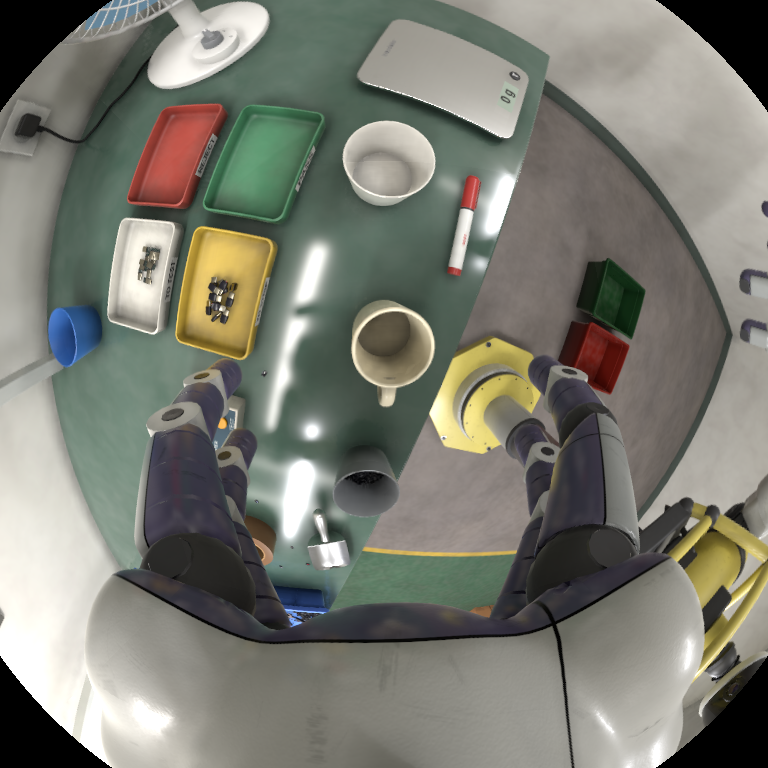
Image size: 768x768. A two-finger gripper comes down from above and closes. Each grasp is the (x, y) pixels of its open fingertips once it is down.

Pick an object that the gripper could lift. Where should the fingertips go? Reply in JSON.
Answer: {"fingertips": [[357, 353], [404, 300]]}

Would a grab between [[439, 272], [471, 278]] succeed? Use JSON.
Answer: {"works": false, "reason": "off_balance"}

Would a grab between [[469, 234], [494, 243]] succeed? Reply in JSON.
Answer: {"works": false, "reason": "misses"}

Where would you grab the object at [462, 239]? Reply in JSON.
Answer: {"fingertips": [[448, 220], [475, 229]]}

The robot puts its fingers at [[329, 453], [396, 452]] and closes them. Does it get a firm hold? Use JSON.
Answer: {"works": false, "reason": "slips"}

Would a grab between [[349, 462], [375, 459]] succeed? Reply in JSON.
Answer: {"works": false, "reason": "too_narrow"}

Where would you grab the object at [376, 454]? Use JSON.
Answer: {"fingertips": [[331, 463], [396, 459]]}

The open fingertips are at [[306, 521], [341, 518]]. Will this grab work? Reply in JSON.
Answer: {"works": true}

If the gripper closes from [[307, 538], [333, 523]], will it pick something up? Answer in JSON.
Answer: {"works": false, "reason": "blocked"}

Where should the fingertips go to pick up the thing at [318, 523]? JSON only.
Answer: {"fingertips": [[304, 519], [340, 523]]}

